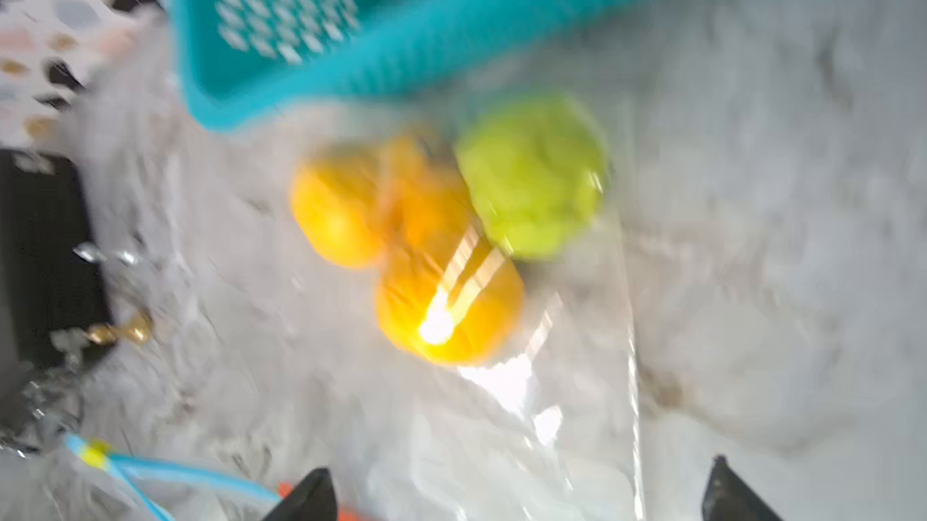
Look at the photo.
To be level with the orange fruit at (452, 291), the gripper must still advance 0.111 meters.
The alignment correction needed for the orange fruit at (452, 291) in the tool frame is 0.033 meters left and 0.026 meters down.
